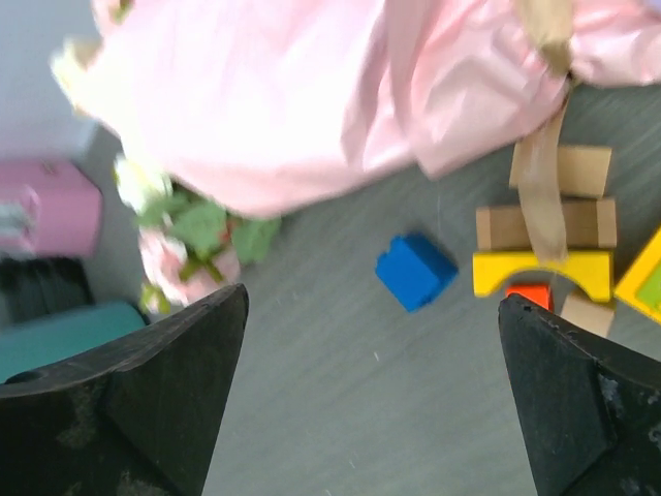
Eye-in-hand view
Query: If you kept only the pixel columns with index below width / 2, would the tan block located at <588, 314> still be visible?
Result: no
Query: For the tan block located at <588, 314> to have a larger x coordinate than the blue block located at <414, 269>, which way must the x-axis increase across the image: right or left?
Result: right
